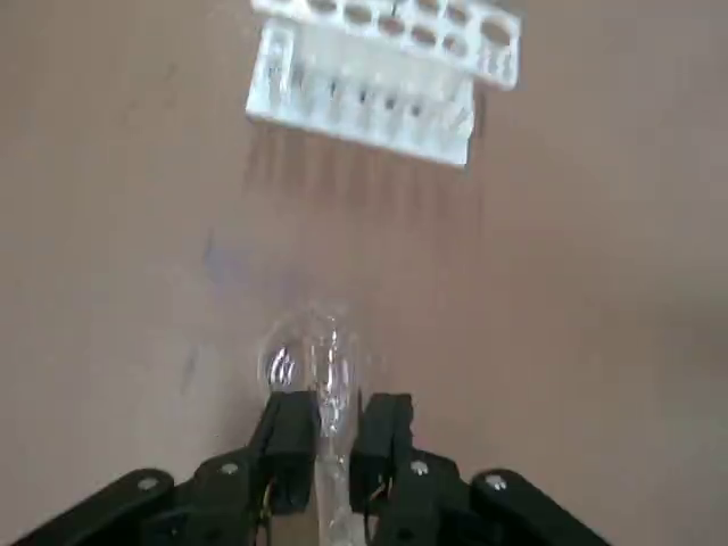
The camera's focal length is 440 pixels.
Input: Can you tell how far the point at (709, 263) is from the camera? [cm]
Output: 49.9 cm.
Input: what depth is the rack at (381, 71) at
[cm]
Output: 39.0 cm.
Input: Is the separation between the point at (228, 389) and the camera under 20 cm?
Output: No.
